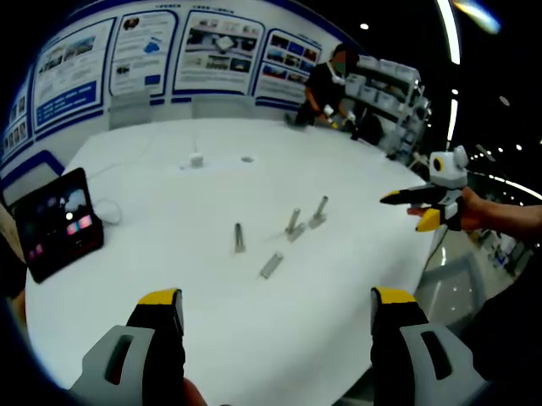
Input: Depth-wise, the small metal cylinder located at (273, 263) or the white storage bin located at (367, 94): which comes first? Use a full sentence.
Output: Of the small metal cylinder located at (273, 263) and the white storage bin located at (367, 94), the shallower in depth is the small metal cylinder.
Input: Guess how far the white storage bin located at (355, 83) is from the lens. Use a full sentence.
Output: The z-distance from the camera to the white storage bin located at (355, 83) is 208.3 centimeters.
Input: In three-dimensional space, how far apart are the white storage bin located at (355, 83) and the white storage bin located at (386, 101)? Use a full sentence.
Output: distance from the white storage bin located at (355, 83) to the white storage bin located at (386, 101) is roughly 60.5 centimeters
